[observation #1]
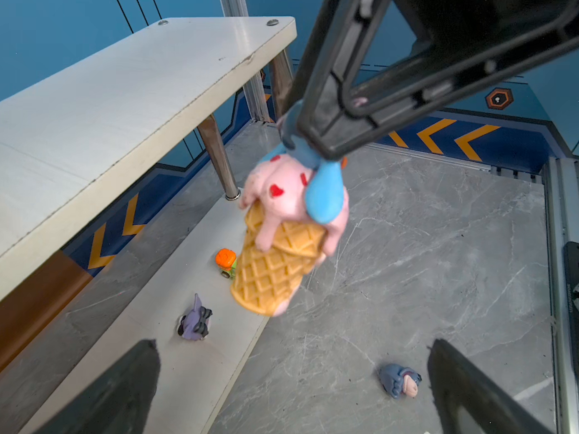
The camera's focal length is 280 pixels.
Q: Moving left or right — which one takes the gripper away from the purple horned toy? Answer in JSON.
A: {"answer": "right"}
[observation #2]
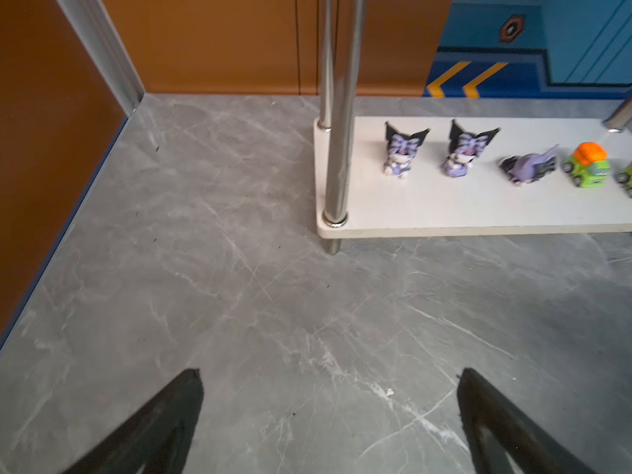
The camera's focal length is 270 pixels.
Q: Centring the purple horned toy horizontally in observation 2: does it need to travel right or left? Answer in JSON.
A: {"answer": "left"}
